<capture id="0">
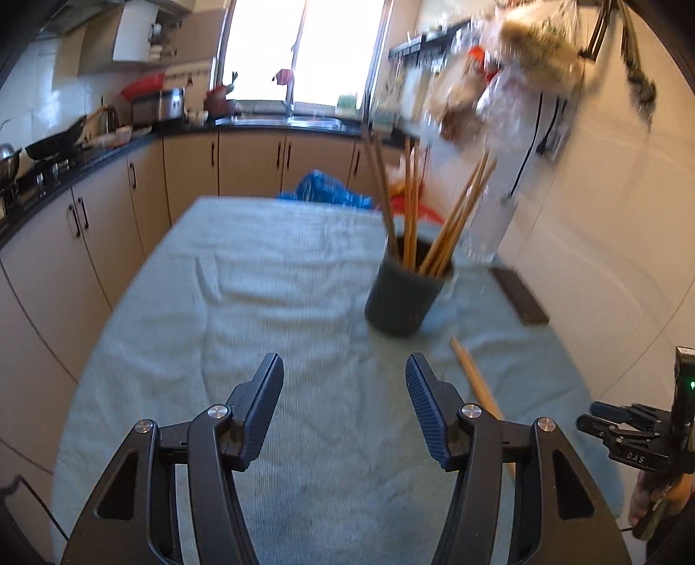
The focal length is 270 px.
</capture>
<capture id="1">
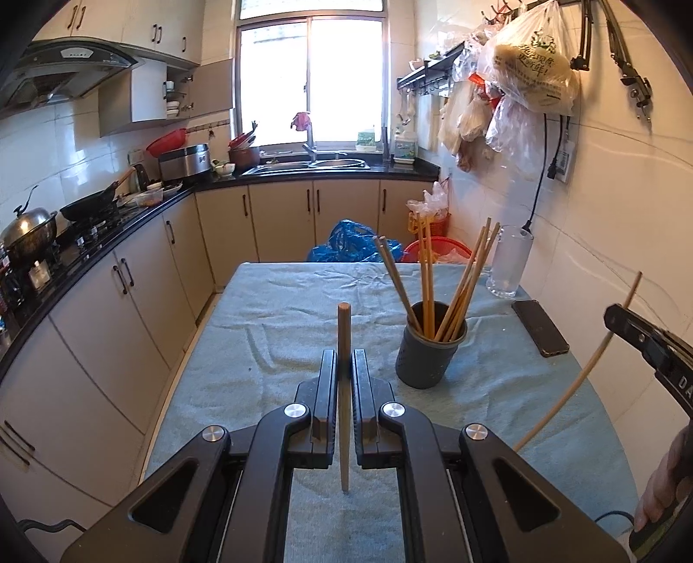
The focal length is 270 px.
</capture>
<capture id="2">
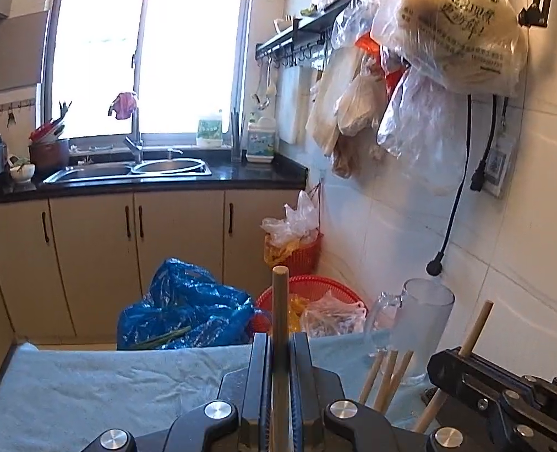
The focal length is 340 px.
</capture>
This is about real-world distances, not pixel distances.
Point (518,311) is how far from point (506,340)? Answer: 62mm
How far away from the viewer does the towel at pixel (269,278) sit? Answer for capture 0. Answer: 355mm
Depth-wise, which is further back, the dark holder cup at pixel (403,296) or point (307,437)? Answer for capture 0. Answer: the dark holder cup at pixel (403,296)
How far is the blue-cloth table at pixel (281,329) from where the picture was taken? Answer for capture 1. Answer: 446mm
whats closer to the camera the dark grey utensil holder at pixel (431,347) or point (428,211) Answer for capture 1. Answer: the dark grey utensil holder at pixel (431,347)
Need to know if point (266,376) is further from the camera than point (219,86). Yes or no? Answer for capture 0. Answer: no
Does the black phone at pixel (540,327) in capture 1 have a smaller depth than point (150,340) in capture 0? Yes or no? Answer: no
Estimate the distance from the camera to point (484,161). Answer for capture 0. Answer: 245mm
